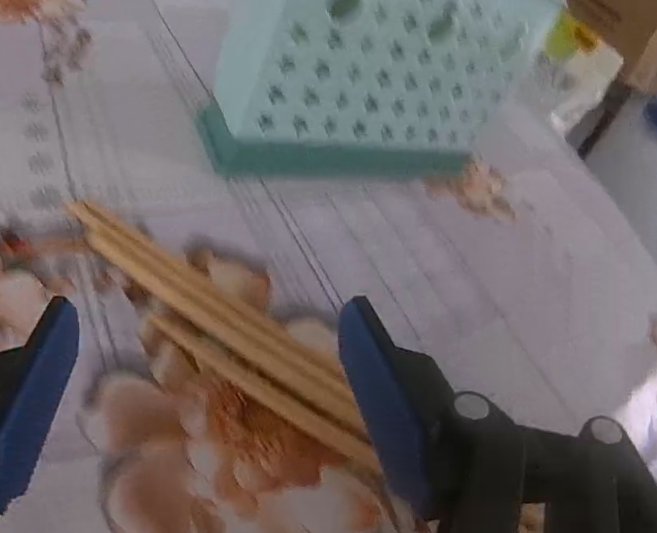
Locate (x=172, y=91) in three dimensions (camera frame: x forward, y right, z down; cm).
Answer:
(27.1, -9.1, -10.3)

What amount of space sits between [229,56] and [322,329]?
138 mm

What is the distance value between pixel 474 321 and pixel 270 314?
111 millimetres

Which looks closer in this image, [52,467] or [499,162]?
[52,467]

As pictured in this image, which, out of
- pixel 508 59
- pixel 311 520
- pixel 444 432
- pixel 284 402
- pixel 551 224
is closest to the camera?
pixel 444 432

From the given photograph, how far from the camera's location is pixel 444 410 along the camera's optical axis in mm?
84

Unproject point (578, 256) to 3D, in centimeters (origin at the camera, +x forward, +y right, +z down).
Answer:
(34.2, 19.0, 0.0)

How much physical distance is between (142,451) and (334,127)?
0.177 meters

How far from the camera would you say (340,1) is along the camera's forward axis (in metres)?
0.187

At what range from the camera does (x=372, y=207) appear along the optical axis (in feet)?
0.898

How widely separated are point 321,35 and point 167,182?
99 mm

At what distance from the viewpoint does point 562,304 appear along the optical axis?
293 millimetres

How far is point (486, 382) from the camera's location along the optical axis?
226 millimetres

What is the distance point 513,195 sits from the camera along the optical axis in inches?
14.02

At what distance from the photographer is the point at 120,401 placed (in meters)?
0.152

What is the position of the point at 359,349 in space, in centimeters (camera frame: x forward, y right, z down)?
(10.9, 0.7, 1.8)

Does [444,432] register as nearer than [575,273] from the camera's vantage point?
Yes

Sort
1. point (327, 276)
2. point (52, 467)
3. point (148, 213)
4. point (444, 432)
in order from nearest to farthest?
point (444, 432) < point (52, 467) < point (148, 213) < point (327, 276)

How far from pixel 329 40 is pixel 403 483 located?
18.2cm

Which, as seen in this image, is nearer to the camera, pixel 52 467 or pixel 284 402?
pixel 52 467

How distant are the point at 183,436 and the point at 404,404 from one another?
0.314 ft

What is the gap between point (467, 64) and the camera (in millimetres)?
249

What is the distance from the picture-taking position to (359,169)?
0.915ft
